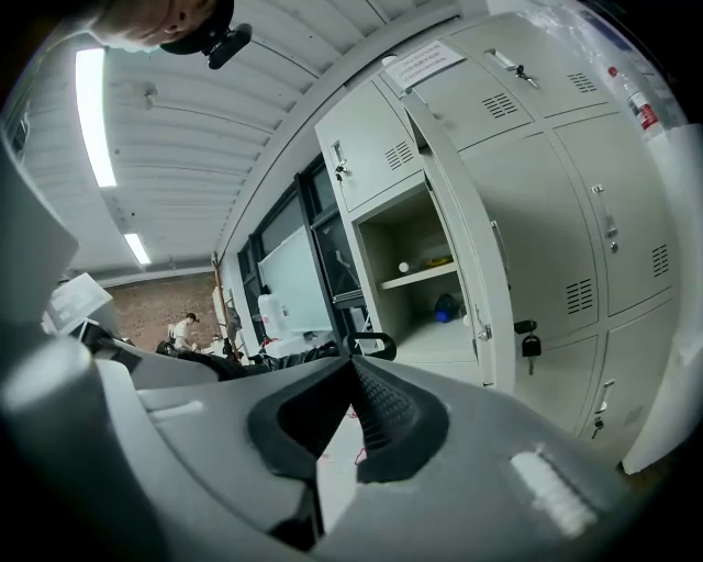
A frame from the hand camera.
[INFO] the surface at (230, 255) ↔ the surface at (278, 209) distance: 1.84 m
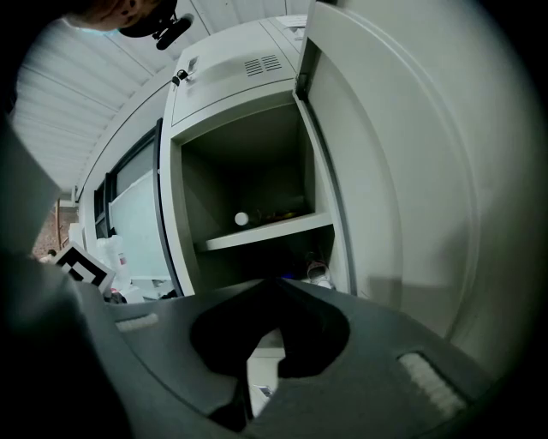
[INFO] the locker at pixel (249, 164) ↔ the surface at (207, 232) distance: 0.29 m
